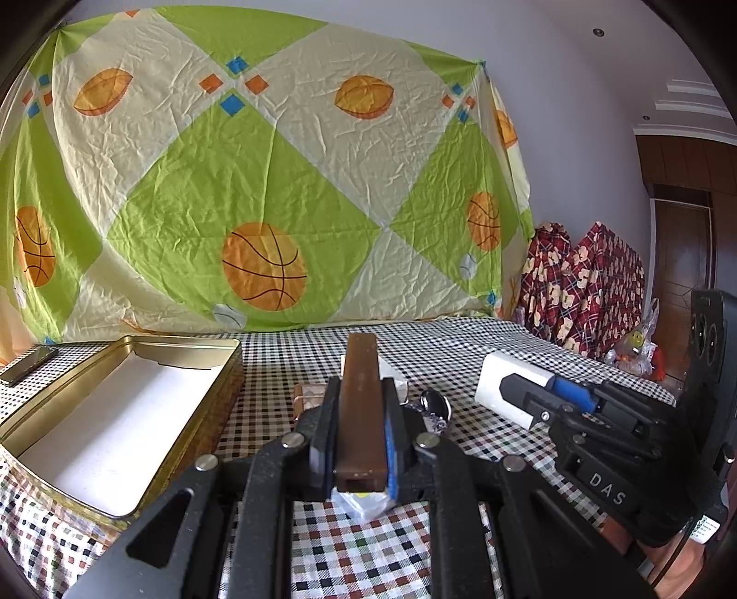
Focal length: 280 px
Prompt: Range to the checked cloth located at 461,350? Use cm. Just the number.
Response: 48.9

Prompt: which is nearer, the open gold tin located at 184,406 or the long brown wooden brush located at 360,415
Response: long brown wooden brush

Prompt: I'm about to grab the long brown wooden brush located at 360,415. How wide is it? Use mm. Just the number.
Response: 16

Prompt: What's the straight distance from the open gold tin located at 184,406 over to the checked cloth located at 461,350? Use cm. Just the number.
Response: 44.5

